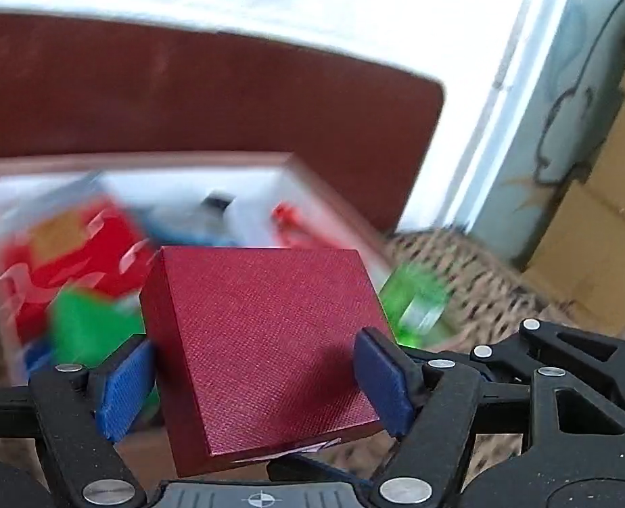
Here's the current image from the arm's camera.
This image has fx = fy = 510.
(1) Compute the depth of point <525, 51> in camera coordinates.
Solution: roughly 77.6 cm
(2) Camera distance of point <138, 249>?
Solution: roughly 29.9 cm
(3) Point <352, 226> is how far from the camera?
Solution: roughly 45.8 cm
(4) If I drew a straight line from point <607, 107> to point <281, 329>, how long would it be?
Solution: roughly 144.3 cm
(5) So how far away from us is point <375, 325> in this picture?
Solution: roughly 16.5 cm
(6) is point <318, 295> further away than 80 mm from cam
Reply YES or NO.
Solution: YES
